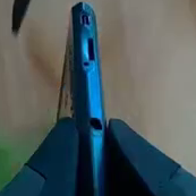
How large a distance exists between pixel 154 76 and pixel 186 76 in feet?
0.11

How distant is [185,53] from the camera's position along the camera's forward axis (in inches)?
15.20

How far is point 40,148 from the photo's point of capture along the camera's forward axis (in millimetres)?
83

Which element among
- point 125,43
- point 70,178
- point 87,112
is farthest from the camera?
point 125,43

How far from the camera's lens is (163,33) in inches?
15.25

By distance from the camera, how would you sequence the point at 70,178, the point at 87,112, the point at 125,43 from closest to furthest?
the point at 70,178
the point at 87,112
the point at 125,43

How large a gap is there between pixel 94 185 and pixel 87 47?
0.174 feet

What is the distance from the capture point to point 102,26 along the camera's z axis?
1.224 ft

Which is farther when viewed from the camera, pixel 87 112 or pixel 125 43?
pixel 125 43

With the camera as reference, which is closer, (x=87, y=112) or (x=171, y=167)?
(x=171, y=167)

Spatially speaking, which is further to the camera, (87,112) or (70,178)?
(87,112)

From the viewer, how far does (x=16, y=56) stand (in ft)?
1.12

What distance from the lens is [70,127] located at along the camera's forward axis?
0.10m

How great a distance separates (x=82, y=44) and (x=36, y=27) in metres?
0.24

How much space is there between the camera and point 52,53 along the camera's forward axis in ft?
1.16

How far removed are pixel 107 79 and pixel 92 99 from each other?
25.0cm

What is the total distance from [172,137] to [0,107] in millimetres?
162

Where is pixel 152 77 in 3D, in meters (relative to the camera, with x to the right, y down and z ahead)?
(0.053, -0.021, 0.370)

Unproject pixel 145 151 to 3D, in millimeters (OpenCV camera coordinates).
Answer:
(10, 12, 84)

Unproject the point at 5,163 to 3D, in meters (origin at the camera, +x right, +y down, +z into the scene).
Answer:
(-0.076, 0.053, 0.298)

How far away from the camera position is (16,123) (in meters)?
0.33

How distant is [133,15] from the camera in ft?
1.26

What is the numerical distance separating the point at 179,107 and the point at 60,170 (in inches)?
12.02
